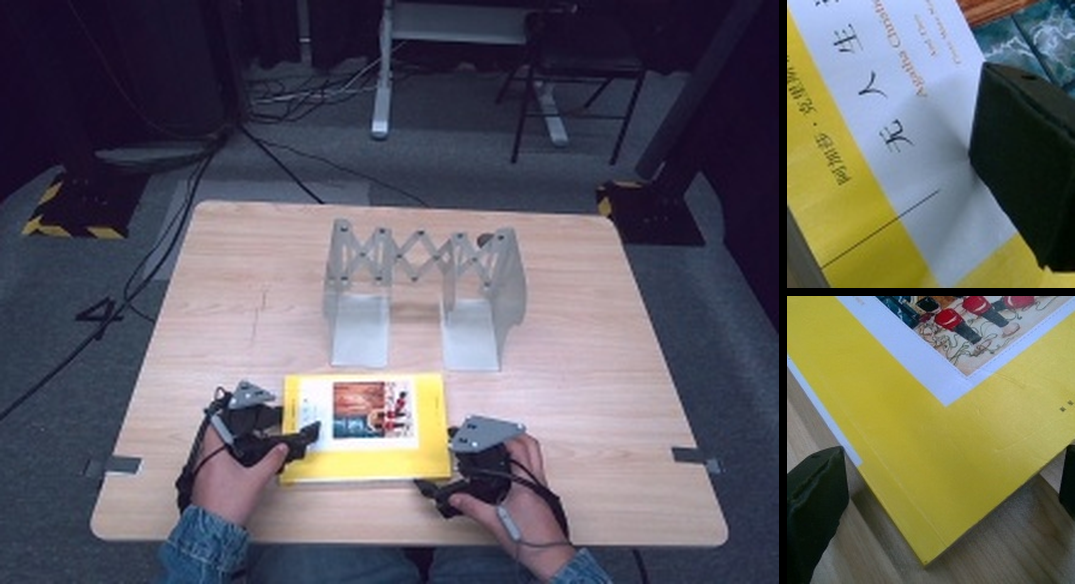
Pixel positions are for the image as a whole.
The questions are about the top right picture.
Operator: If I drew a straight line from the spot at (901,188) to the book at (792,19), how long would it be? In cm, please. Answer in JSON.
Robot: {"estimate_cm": 4.1}
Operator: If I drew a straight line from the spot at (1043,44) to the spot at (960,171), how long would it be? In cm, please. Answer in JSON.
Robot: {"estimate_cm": 5.3}
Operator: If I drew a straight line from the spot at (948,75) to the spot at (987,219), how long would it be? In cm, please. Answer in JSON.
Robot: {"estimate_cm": 3.3}
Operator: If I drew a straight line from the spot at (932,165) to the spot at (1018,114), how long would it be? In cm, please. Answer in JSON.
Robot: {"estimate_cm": 2.1}
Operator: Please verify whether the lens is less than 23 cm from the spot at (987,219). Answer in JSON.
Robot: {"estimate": true}
